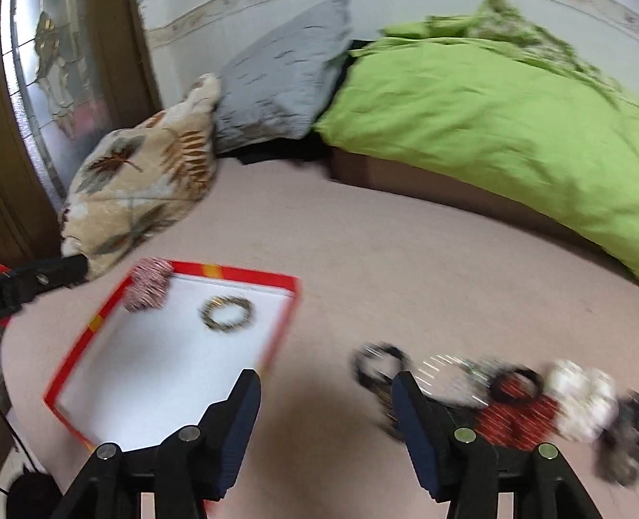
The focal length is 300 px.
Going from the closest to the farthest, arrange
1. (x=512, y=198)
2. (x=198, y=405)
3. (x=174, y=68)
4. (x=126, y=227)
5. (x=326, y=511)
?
(x=326, y=511) < (x=198, y=405) < (x=512, y=198) < (x=126, y=227) < (x=174, y=68)

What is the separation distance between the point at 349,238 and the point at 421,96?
0.255 m

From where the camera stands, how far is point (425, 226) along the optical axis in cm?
44.5

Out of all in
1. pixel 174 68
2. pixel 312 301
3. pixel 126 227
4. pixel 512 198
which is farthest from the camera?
pixel 174 68

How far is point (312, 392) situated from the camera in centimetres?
25.6

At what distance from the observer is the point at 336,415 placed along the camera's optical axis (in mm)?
237

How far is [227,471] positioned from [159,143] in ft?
1.949

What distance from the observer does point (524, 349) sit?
0.258 m

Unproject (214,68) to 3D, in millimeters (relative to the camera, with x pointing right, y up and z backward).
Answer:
(-391, 737, -907)

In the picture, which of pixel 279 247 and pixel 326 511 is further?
pixel 279 247

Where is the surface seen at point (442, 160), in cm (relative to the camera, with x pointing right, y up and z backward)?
(18.5, 15.7, -41.1)

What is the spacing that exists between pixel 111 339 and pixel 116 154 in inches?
14.18

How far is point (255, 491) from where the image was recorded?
0.602ft

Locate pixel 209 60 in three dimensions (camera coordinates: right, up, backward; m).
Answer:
(-0.411, 0.775, -0.889)

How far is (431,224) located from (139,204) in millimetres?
504

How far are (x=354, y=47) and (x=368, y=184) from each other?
0.353 metres

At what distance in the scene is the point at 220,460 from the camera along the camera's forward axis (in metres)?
0.062

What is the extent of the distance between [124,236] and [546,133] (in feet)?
2.308

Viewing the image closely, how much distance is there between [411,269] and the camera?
371mm

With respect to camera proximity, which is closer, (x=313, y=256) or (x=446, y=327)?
(x=446, y=327)

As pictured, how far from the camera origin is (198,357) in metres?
0.287

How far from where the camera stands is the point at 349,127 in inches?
18.11

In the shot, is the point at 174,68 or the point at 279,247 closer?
the point at 279,247
